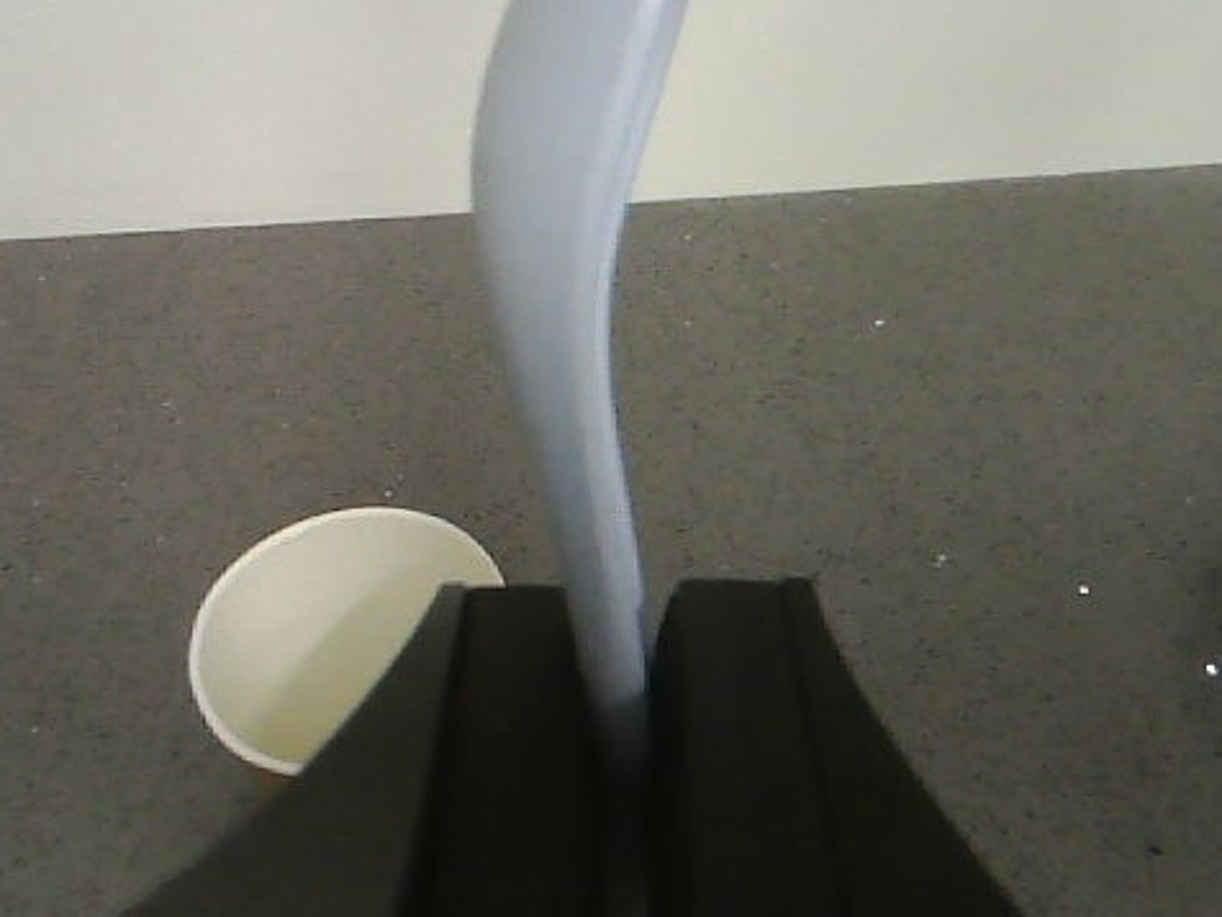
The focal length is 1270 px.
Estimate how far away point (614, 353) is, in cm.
63.4
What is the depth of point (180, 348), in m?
0.633
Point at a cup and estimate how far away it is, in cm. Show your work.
Location: (311, 615)
Edge pixels: (206, 720), (429, 516)
Apparent span = √((429 - 206)² + (720 - 516)²) = 302 px
Real span ≈ 8.7 cm
Depth = focal length · real span / apparent span = 1270 · 8.7 / 302 = 36.6 cm
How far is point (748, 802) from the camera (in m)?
0.082
